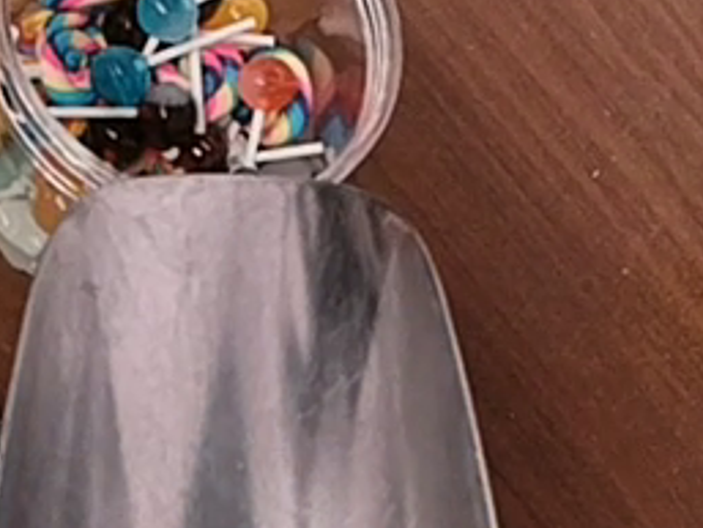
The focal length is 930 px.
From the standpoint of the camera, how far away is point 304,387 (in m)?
0.117

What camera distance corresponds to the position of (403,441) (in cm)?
11.8

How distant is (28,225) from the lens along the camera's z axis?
22.0 centimetres

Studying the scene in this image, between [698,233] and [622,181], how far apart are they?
0.045m

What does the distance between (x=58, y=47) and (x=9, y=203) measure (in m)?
0.042

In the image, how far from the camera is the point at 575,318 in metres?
0.326

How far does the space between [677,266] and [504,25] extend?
0.115m

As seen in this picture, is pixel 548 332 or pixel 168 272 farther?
pixel 548 332

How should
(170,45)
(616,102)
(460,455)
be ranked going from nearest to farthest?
(460,455) → (170,45) → (616,102)

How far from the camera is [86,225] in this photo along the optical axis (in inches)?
5.09

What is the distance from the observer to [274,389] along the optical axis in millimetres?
115

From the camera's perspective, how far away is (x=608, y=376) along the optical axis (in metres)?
0.328

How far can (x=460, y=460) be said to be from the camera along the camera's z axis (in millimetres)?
121

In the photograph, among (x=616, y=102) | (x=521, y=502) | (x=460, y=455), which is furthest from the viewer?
(x=616, y=102)

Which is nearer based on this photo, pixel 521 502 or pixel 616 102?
pixel 521 502

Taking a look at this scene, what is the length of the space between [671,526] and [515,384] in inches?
3.60

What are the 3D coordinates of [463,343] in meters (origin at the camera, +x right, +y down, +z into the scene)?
(0.037, 0.025, 0.302)

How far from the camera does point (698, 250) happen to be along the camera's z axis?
0.364m

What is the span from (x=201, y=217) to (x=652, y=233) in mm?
265

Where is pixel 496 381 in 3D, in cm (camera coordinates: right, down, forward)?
(4.8, 3.8, 30.5)

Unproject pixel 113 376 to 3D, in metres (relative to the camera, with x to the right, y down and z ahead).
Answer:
(-0.030, 0.014, 0.113)

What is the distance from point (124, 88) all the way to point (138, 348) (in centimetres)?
10.7
